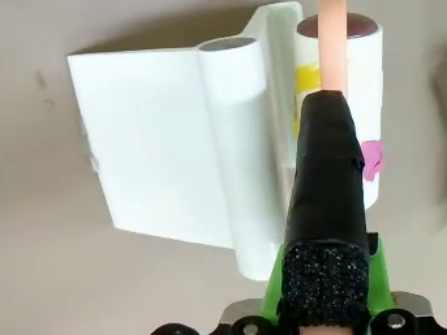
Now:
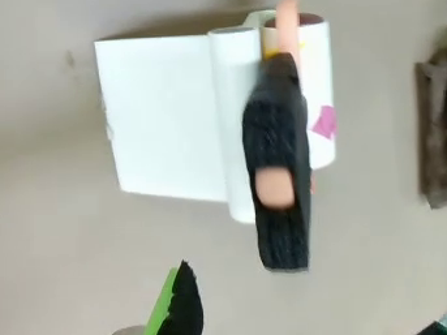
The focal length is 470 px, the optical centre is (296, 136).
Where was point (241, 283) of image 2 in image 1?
hidden
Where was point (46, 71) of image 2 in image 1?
[13, 96]
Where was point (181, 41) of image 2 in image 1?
[166, 56]
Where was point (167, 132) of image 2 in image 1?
[158, 165]
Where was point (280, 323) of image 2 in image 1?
out of view
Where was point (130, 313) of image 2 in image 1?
out of view
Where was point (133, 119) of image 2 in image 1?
[119, 148]
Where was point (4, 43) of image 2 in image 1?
out of view
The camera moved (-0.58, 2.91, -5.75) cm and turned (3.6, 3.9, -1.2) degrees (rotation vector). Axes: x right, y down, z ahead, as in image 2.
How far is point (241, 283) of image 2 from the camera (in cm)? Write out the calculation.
Same point in image 1: hidden, so can't triangulate
Depth by eye ≈ 39.0 cm
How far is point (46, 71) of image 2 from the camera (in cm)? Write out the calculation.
Same point in image 1: (13, 96)
Lens distortion: too large to triangulate
Depth by eye ≈ 25.9 cm
